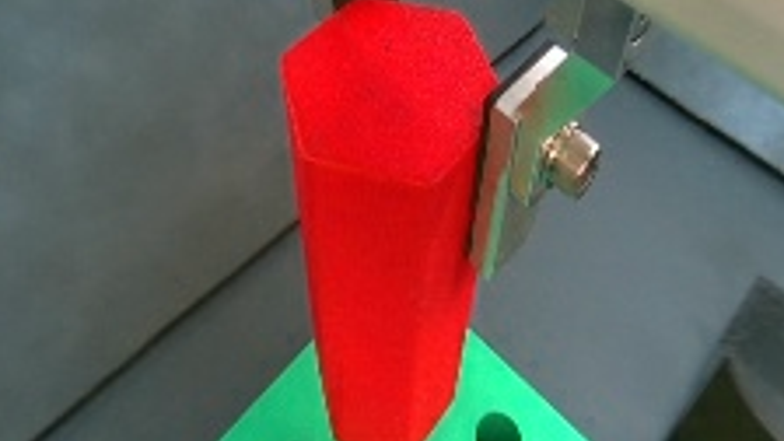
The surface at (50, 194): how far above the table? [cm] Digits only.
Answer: 6.8
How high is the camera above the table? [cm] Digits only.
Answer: 28.1
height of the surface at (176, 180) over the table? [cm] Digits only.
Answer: 4.8
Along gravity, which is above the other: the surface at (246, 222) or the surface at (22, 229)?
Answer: surface at (22, 229)
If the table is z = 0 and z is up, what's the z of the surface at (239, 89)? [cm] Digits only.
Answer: 6.3
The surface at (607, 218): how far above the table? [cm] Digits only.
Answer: 0.0
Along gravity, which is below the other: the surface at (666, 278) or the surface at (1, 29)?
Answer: surface at (666, 278)
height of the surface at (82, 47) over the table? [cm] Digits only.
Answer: 10.2
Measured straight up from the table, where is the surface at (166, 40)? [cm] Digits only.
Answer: 9.1
